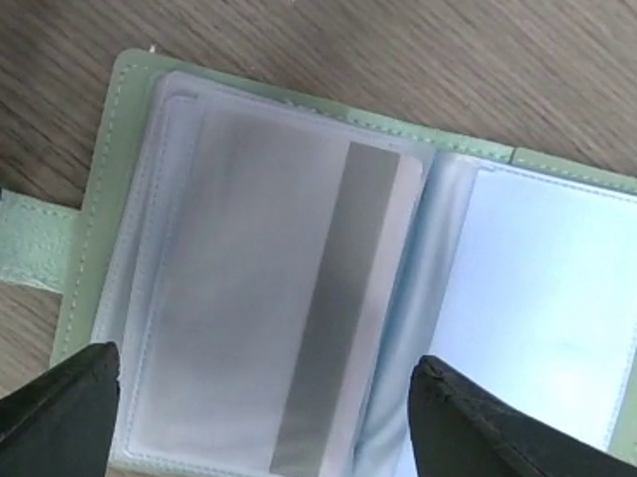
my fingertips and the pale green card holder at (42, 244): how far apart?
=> 0.064 m
